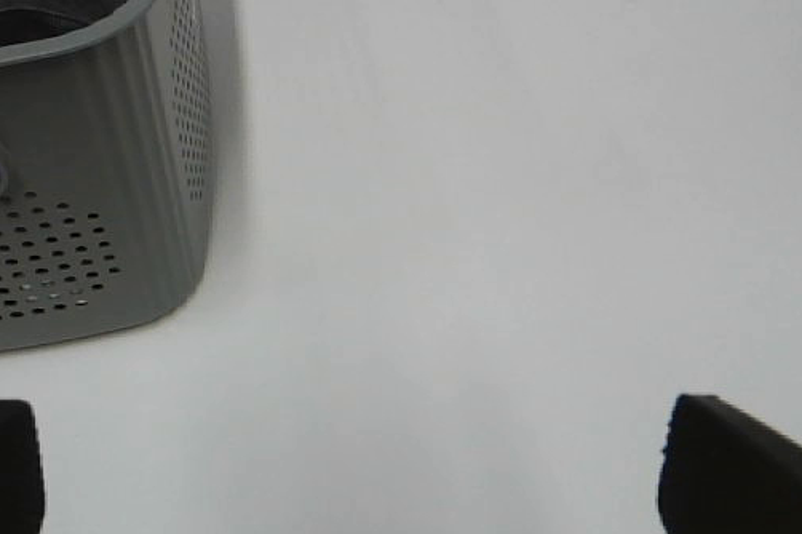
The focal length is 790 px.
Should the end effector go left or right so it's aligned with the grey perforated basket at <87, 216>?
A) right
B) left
B)
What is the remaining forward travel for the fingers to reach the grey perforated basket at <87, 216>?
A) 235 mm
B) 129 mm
A)
